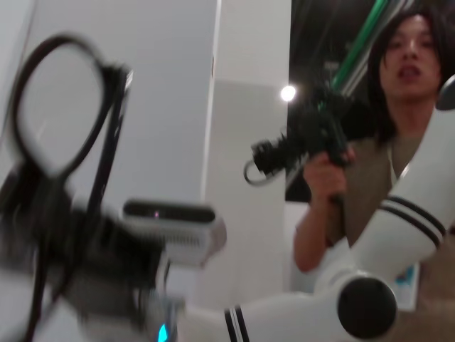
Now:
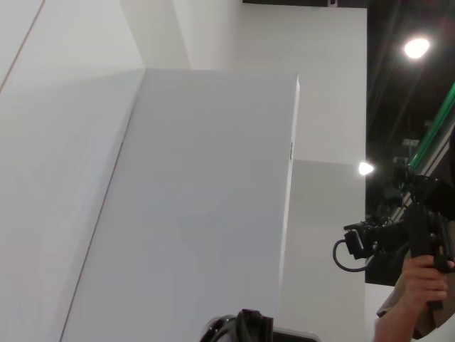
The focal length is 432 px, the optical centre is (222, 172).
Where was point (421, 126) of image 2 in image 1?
[343, 48]
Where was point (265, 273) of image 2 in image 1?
[187, 193]
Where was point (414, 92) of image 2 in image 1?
[337, 13]
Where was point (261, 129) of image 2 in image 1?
[180, 42]
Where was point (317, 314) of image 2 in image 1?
[241, 231]
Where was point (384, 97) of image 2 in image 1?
[308, 18]
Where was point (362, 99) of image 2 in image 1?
[287, 17]
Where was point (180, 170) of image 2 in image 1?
[91, 88]
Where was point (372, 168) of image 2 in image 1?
[295, 93]
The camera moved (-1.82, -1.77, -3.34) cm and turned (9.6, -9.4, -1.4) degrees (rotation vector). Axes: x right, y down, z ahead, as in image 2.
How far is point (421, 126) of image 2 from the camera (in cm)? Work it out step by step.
In image 1: (343, 48)
Lens distortion: small
With the camera's turn undone = (343, 48) rotated by (-9.6, 9.4, 1.4) degrees = (421, 122)
Shift in y = 122 - 126 = -4 px, too small to triangulate
Estimated depth ≈ 440.2 cm
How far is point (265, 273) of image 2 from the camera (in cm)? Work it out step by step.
In image 1: (187, 193)
Lens distortion: small
With the camera's turn undone = (187, 193) rotated by (-9.6, 9.4, 1.4) degrees = (257, 267)
Shift in x = 257 - 265 = -8 px, too small to triangulate
Estimated depth ≈ 82.1 cm
